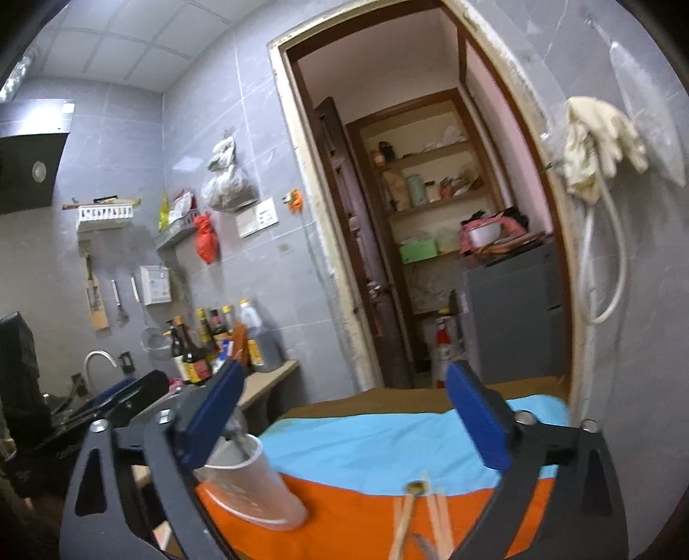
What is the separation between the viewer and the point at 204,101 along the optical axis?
0.858 m

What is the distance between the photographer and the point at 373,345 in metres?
0.852

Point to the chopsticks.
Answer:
(443, 520)

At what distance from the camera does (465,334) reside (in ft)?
4.158

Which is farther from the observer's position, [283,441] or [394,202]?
[394,202]

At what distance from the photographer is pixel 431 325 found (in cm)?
194.6

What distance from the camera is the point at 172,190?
3.326ft

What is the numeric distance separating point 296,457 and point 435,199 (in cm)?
187.0

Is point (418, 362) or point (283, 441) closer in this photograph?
point (283, 441)

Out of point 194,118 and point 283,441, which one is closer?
point 283,441

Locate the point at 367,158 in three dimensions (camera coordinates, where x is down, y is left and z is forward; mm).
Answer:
(-989, -198, 1857)

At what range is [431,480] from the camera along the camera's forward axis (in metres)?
0.250

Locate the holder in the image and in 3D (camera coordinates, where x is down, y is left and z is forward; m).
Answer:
[250, 487], at (0.208, 0.095, 0.206)

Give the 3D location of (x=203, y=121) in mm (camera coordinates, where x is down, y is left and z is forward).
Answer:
(-726, 602, 874)

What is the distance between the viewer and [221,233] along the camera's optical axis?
922mm

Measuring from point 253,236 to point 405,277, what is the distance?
1.355m

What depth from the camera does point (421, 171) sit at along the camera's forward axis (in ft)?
6.050

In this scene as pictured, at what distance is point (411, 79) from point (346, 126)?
2.248ft

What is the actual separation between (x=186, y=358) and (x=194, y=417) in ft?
3.090
